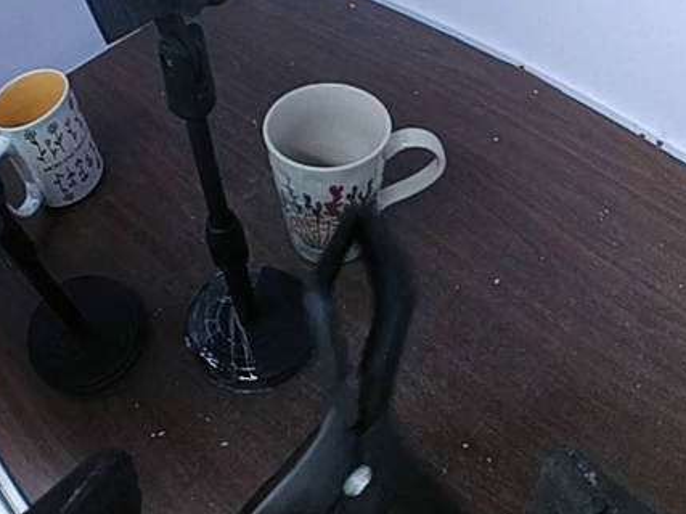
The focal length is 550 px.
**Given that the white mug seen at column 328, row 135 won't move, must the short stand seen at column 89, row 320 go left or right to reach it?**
right

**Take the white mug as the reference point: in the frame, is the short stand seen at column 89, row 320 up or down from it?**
down

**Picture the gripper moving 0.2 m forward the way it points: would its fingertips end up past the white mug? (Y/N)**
N

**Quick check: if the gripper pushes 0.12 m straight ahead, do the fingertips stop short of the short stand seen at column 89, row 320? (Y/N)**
Y

